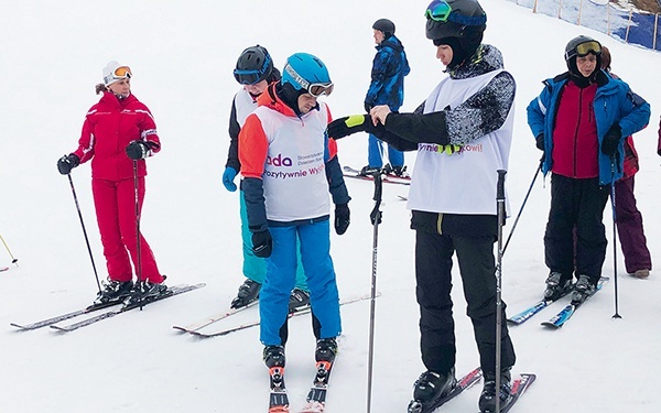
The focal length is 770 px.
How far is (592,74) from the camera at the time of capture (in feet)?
17.3

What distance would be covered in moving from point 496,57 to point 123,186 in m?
3.24

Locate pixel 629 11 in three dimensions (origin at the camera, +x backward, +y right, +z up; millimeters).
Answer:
(-24828, 9600, 6258)

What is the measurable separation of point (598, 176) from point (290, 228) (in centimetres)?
242

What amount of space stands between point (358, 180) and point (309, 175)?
236 inches

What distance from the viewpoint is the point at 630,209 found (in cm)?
605

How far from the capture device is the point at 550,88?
5.51 meters

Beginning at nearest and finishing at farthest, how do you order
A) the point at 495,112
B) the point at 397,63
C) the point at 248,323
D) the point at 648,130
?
1. the point at 495,112
2. the point at 248,323
3. the point at 397,63
4. the point at 648,130

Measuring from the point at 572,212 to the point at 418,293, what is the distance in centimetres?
220

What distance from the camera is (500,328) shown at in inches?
139

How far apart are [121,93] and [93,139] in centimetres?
41

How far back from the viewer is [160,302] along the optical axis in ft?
19.3

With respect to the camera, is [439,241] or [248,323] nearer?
[439,241]

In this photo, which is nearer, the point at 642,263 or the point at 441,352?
the point at 441,352

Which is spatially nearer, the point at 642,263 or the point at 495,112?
the point at 495,112

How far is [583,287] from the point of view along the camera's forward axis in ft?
18.1

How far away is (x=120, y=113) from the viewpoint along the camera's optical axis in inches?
224

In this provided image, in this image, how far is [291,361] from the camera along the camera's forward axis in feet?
15.0

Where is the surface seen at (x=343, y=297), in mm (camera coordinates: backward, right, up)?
(-5758, 94, -681)

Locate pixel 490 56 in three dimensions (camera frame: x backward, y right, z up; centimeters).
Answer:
(-351, 73, 68)

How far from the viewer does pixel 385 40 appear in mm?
9672

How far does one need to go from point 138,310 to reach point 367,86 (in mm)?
9750

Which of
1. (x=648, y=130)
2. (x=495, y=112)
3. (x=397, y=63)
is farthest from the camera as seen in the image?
(x=648, y=130)
